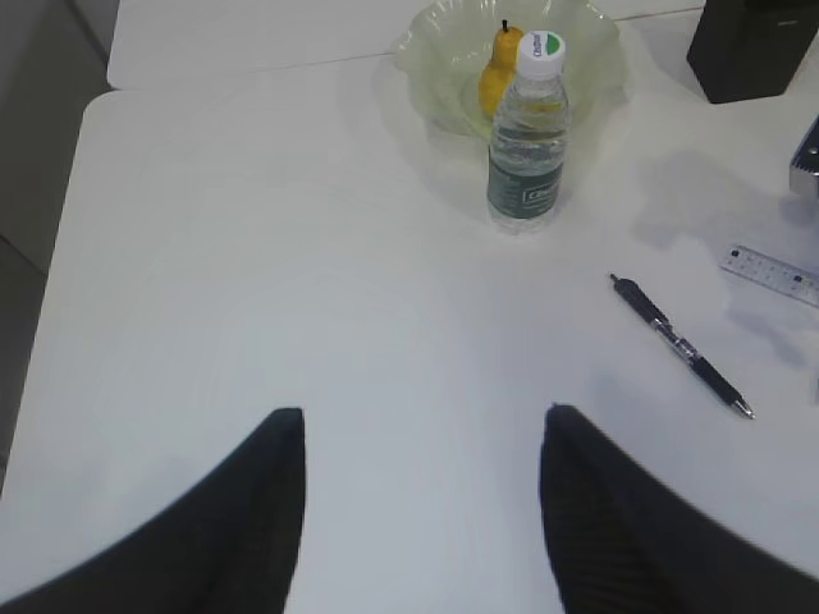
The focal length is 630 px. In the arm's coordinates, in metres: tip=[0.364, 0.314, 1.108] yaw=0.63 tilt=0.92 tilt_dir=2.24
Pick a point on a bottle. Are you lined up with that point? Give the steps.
Bottle: pixel (527, 127)
Going straight down, the gripper lands at: (442, 609)
Offset right in the image ~ 0.069 m
Offset up in the image ~ 0.300 m
Image right, in the arm's axes = (cos(yaw), sin(yaw)) = (cos(0.63), sin(0.63)) = (0.808, 0.589)
Image up, in the arm's axes = (-sin(yaw), cos(yaw)) = (-0.589, 0.808)
Move = offset right * image right + offset up * image up = 0.069 * (0.808, 0.589) + 0.300 * (-0.589, 0.808) = (-0.121, 0.283) m
Target = tip + move = (0.364, 0.314) + (-0.121, 0.283) = (0.243, 0.597) m
Length of the move = sqrt((-0.121)**2 + 0.283**2) = 0.308 m
Lined up (within 0.02 m)? 0.308 >= 0.02, so no
